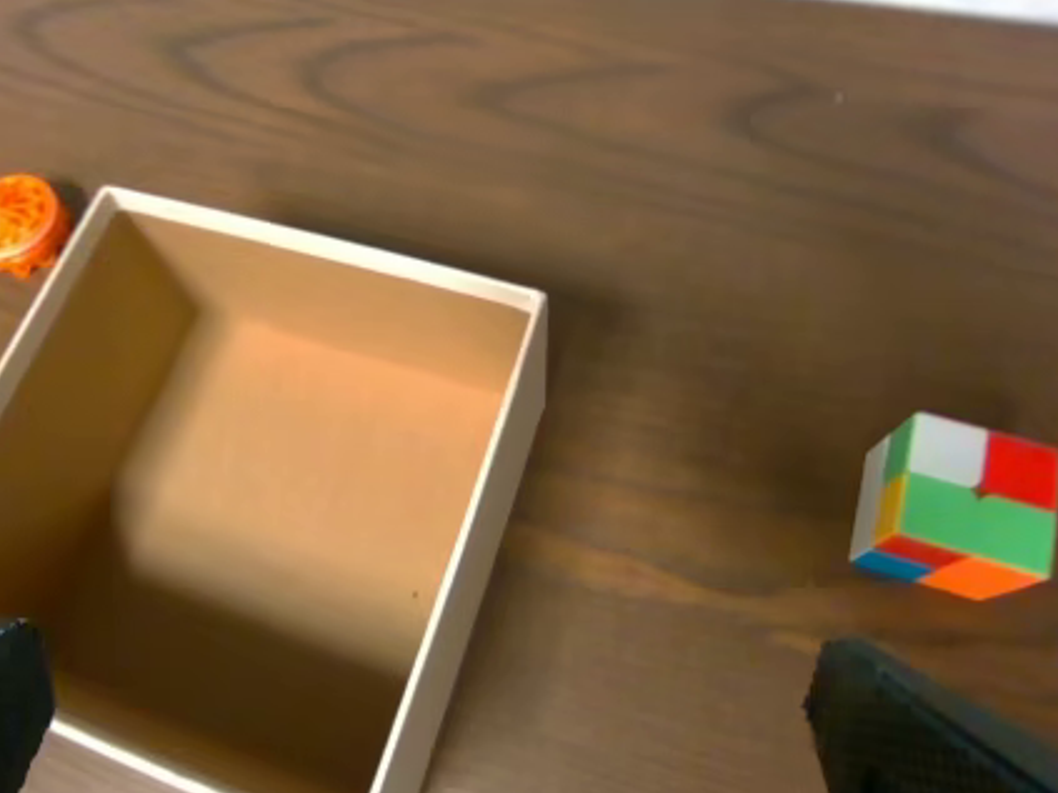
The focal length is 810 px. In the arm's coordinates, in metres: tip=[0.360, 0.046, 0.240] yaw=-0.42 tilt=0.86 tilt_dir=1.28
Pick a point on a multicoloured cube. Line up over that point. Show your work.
Multicoloured cube: at (956, 504)
Going straight down, the gripper lands at: (519, 741)
Gap right in the picture ≈ 0.157 m
Gap up in the picture ≈ 0.075 m
Picture right, in the arm's axes = (cos(yaw), sin(yaw)) = (cos(-0.42), sin(-0.42)) = (0.913, -0.408)
Picture up, in the arm's axes = (-sin(yaw), cos(yaw)) = (0.408, 0.913)
Move = gap right × picture right + gap up × picture up = 0.157 × (0.913, -0.408) + 0.075 × (0.408, 0.913) = (0.174, 0.004) m
Goal = tip + move = (0.360, 0.046) + (0.174, 0.004) = (0.534, 0.050) m
Distance to move = √(0.174² + 0.004²) = 0.174 m
Lined up before the move (within 0.02 m)? 0.174 ≥ 0.02, so no
